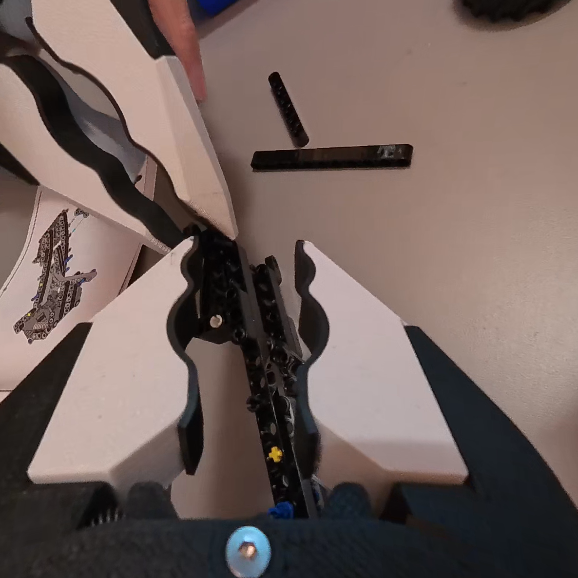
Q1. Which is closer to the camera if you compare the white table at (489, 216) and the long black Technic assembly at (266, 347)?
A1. The long black Technic assembly

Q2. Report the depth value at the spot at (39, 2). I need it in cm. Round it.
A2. 11 cm

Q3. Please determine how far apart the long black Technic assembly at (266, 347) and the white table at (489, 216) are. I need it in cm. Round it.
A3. 11 cm

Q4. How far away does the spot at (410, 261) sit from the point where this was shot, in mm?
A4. 181 mm

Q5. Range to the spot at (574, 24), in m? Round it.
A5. 0.18 m

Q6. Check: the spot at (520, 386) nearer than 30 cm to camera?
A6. Yep

